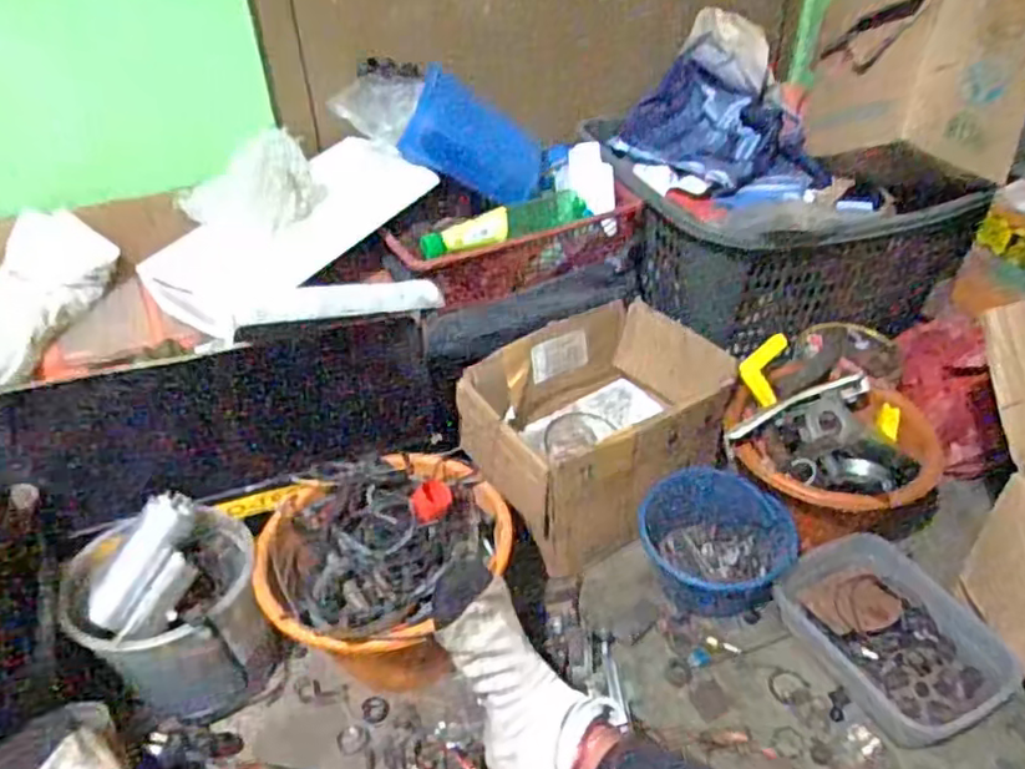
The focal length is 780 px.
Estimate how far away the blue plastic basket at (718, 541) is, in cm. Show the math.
Edges: (639, 538), (799, 538)
Real size ≈ 20.0 cm
Size in pixels = 799 − 639 = 160 px
Distance from the camera = focal length × real size ÷ size in pixels = 780 × 20.0 ÷ 160 = 97.5 cm
